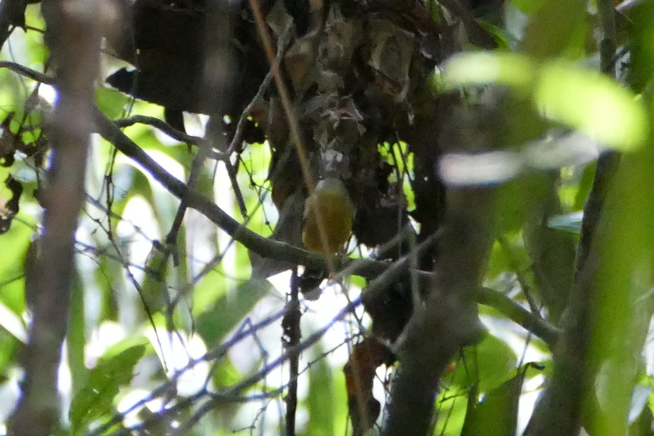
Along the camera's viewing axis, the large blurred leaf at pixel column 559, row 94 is sixty-three centimetres out.
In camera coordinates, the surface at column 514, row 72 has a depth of sixty-six centimetres.
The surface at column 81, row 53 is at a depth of sixty-four centimetres.
